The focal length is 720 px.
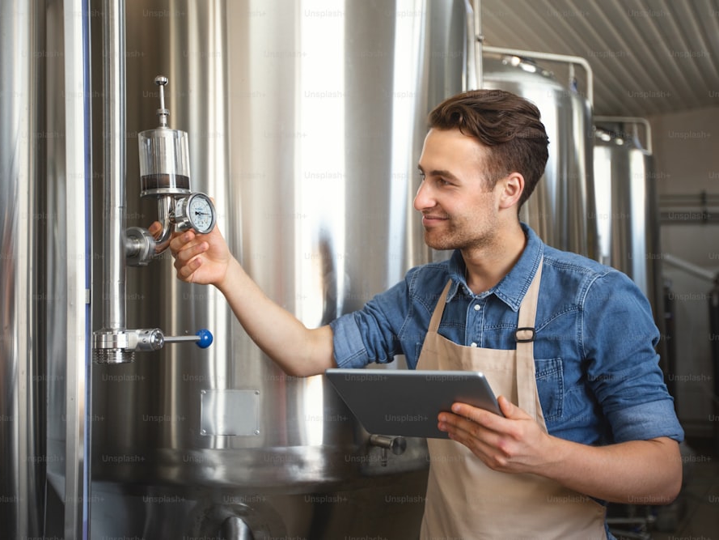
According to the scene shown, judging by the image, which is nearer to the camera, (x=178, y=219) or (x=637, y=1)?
(x=178, y=219)

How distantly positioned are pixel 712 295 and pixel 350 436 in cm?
593

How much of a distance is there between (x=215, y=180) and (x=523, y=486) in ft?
3.28

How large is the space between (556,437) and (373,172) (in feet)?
2.79

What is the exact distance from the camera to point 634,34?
586cm

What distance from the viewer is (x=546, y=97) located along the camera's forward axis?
136 inches

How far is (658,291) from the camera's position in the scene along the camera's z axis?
16.6ft

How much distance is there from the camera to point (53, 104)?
1976 millimetres

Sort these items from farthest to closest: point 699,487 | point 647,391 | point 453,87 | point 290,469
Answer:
point 699,487
point 453,87
point 290,469
point 647,391

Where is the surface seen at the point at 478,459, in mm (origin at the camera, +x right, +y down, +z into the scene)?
(243, 387, 1462)

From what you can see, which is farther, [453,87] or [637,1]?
[637,1]

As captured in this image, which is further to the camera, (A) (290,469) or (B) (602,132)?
(B) (602,132)

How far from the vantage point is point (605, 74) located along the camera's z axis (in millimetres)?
6942

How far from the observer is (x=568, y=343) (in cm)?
141

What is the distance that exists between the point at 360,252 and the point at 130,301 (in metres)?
0.60

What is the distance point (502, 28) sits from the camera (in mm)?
5653

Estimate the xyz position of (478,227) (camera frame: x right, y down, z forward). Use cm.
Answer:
(25, -9, 151)

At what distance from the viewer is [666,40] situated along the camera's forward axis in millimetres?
5999

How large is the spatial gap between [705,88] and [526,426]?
24.1ft

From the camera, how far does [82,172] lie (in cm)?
120

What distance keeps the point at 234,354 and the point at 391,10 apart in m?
1.00

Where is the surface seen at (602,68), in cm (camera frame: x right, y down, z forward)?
(230, -191, 677)

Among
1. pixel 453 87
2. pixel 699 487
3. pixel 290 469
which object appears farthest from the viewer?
pixel 699 487
